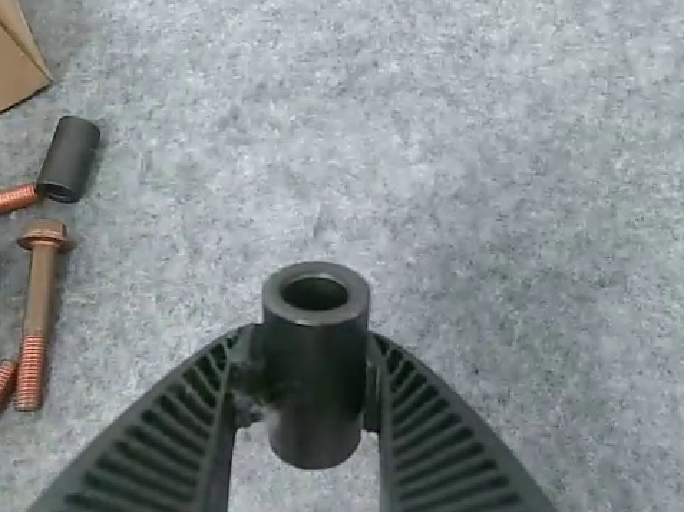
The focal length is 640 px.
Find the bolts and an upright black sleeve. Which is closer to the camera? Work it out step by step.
Bolts: pixel (36, 313), depth ≈ 25.0 cm
Upright black sleeve: pixel (314, 329), depth ≈ 10.3 cm
Compare the depths: 10.3 < 25.0
Closer: upright black sleeve
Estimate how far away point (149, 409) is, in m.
0.10
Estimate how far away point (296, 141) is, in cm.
28.2
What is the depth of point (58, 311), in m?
0.26
